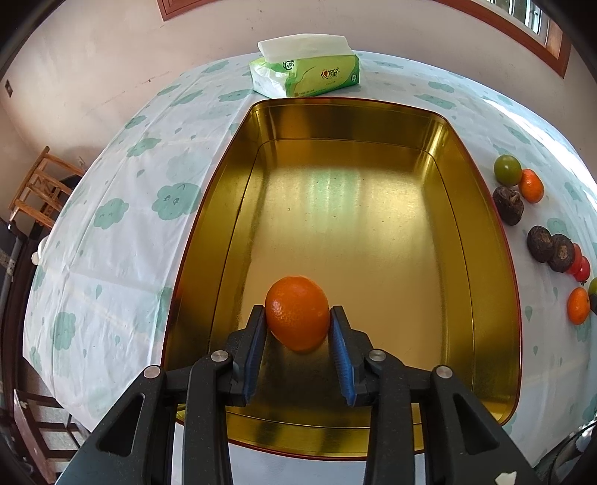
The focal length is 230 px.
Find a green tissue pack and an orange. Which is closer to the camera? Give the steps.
Green tissue pack: pixel (303, 64), depth: about 21.2 cm
Orange: pixel (297, 310), depth: about 10.6 cm
Compare the depths: 10.6 < 21.2
Closer: orange
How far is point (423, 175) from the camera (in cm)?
17.9
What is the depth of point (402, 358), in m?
0.12
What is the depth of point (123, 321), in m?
0.14
